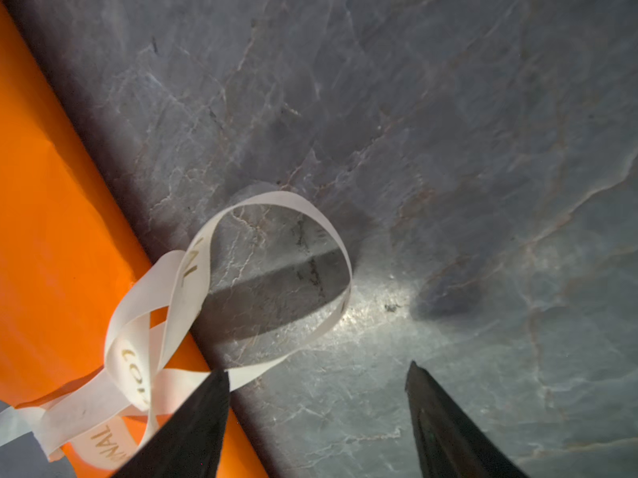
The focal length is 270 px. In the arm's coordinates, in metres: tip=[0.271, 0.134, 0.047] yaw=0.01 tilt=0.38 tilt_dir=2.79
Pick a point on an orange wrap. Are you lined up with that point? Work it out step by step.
Orange wrap: at (39, 257)
Going straight down, the gripper lands at: (341, 320)
Gap right in the image ≈ -0.150 m
Gap up in the image ≈ 0.021 m
Image right, in the arm's axes = (cos(yaw), sin(yaw)) = (cos(0.01), sin(0.01)) = (1.000, 0.010)
Image up, in the arm's axes = (-sin(yaw), cos(yaw)) = (-0.010, 1.000)
Move = gap right * image right + gap up * image up = -0.150 * (1.000, 0.010) + 0.021 * (-0.010, 1.000) = (-0.150, 0.019) m
New position = tip + move = (0.271, 0.134) + (-0.150, 0.019) = (0.121, 0.153) m
Length of the move = sqrt((-0.150)^2 + 0.019^2) = 0.151 m
Lined up (within 0.02 m)? 0.151 >= 0.02, so no
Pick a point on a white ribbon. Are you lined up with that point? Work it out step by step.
White ribbon: at (134, 387)
Going straight down, the gripper lands at: (341, 320)
Gap right in the image ≈ -0.087 m
Gap up in the image ≈ -0.028 m
Image right, in the arm's axes = (cos(yaw), sin(yaw)) = (cos(0.01), sin(0.01)) = (1.000, 0.010)
Image up, in the arm's axes = (-sin(yaw), cos(yaw)) = (-0.010, 1.000)
Move = gap right * image right + gap up * image up = -0.087 * (1.000, 0.010) + (-0.028) * (-0.010, 1.000) = (-0.087, -0.029) m
New position = tip + move = (0.271, 0.134) + (-0.087, -0.029) = (0.184, 0.105) m
Length of the move = sqrt((-0.087)^2 + (-0.029)^2) = 0.092 m
Lined up (within 0.02 m)? 0.092 >= 0.02, so no
